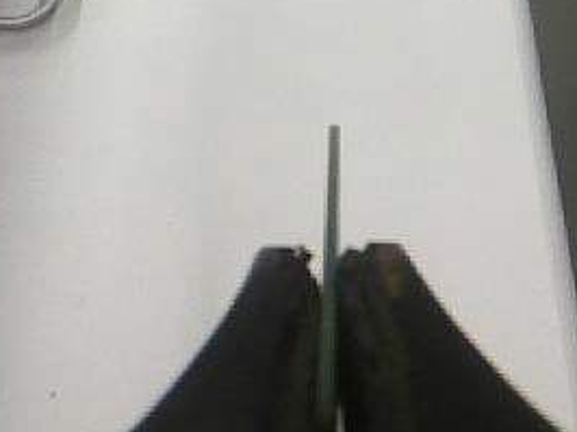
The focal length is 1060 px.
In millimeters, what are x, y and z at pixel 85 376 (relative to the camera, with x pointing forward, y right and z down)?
(351, -64, 50)

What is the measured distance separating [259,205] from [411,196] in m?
0.05

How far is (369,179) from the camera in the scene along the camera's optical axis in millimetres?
374

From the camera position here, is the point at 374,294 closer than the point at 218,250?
Yes

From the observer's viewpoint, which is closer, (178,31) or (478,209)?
(478,209)

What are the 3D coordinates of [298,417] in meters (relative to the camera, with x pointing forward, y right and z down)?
(0.096, 0.001, 0.017)

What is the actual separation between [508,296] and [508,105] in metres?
0.07

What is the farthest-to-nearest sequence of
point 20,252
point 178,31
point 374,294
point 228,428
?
point 178,31
point 20,252
point 374,294
point 228,428

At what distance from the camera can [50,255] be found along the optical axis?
1.219 ft

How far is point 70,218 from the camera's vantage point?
0.38 m

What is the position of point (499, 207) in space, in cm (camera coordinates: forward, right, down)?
(36.5, 7.2, -0.3)

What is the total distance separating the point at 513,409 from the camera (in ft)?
0.28

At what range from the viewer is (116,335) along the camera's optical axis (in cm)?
35.6

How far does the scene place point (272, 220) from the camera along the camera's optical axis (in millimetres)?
371

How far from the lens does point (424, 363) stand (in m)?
0.09

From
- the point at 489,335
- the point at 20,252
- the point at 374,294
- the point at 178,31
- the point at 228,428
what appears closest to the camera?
the point at 228,428

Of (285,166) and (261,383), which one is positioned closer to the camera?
(261,383)

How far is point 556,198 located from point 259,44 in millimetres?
126

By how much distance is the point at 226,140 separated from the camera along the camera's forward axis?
0.39m

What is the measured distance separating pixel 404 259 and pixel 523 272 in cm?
24.3

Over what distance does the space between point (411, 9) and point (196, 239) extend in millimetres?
124

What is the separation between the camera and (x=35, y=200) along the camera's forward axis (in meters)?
0.38

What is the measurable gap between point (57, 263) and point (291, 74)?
10.8 cm
